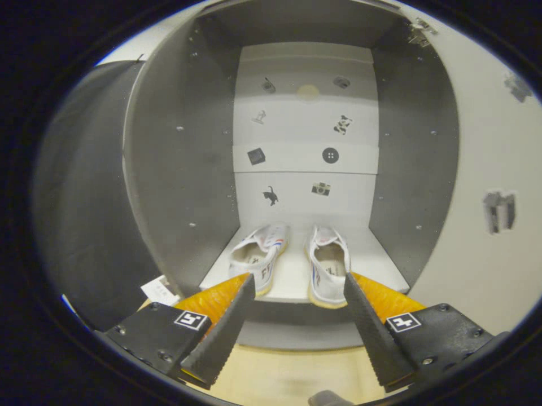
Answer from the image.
Query: How far apart, point to point, are the point at (259, 296) and the shoe cabinet at (180, 169)?
Result: About 23.5 centimetres.
Query: I need the actual distance from the point at (262, 154) to the point at (252, 101), not the on-screen one.
Result: About 15.9 centimetres.
Query: Can you tell how much farther the camera is from the point at (252, 101) than from the point at (259, 296)?
Result: About 13.7 centimetres.
Query: Estimate how far from the lens the shoe cabinet at (180, 169) is.
Result: About 23.3 centimetres.
Query: Give me the depth of the point at (262, 154).
Result: About 40.9 centimetres.
